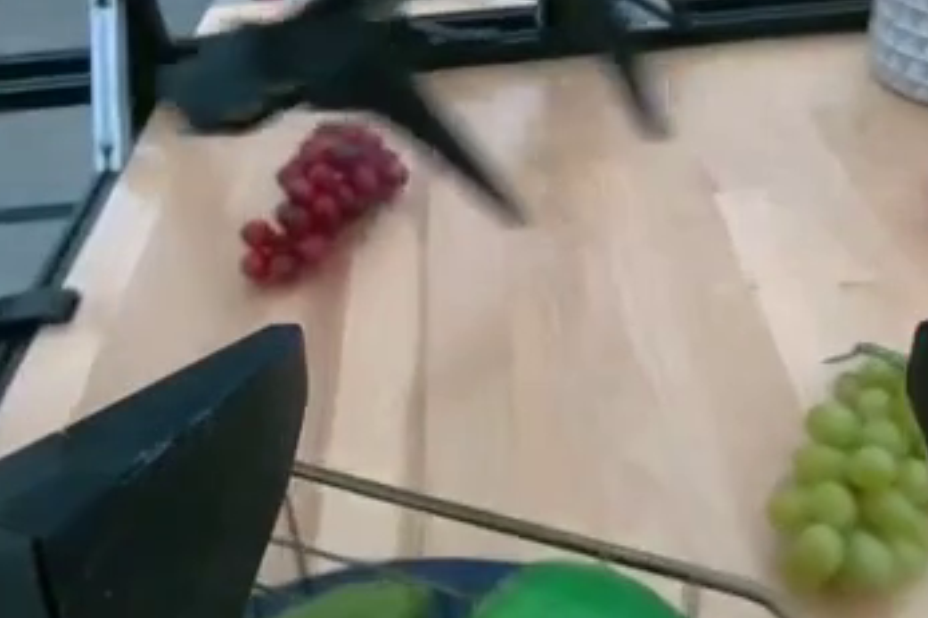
Pulling the basket at x=319, y=568 toward the side edge of the photo it's farthest from: right or left?

right

Which side of the image, right or left, is nearer to the basket at x=319, y=568?

left

